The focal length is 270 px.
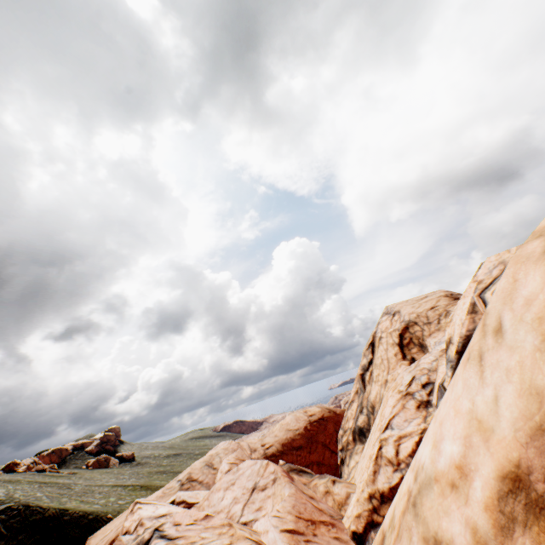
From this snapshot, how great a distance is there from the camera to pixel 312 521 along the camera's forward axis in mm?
10625

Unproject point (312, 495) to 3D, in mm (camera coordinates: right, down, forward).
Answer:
(1966, 10821, 13242)

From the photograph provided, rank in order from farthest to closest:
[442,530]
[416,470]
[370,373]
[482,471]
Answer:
[370,373], [416,470], [442,530], [482,471]

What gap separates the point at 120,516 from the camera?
23.9 metres

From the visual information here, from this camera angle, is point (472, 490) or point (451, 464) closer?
point (472, 490)

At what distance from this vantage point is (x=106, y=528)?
23.5 m

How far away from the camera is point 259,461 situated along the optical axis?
15508 mm

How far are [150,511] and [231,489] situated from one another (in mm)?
3940

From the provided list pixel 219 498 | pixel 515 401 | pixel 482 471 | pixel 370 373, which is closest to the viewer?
pixel 515 401

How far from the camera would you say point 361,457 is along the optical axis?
16.5 m

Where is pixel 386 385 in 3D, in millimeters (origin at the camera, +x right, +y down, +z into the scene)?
(6838, 6787, 16391)

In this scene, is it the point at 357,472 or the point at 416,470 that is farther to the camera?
the point at 357,472

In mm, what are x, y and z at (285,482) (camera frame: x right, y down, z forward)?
(633, 10062, 13062)

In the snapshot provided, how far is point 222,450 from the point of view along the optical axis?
85.7ft

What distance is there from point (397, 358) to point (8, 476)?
276 ft

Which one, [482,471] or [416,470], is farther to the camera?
[416,470]

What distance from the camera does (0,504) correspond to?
1108 inches

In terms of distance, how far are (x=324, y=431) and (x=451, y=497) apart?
27.6m

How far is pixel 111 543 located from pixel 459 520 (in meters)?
27.5

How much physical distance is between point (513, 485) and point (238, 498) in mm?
16769

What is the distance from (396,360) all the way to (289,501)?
31.4ft

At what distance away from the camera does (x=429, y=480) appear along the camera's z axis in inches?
62.8

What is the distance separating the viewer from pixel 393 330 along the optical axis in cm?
1759
